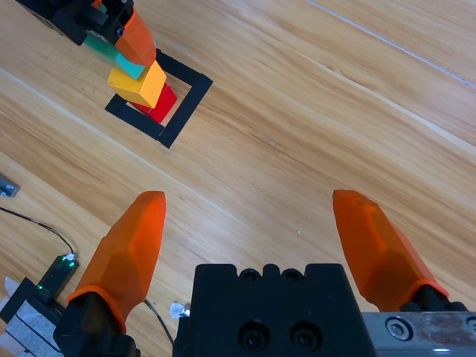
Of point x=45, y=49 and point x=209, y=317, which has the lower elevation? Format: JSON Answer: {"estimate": "point x=45, y=49"}
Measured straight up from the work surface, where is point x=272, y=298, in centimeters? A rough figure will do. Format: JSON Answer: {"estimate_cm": 27}
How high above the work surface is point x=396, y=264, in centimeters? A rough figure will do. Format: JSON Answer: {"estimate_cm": 24}
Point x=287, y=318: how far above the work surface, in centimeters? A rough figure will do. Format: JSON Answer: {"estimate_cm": 28}
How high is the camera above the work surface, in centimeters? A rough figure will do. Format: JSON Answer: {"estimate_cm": 35}
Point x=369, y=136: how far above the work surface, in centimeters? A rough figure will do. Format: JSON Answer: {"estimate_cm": 0}
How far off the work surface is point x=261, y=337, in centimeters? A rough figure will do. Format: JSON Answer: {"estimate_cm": 28}
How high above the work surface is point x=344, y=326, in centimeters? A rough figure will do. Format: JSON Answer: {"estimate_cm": 28}
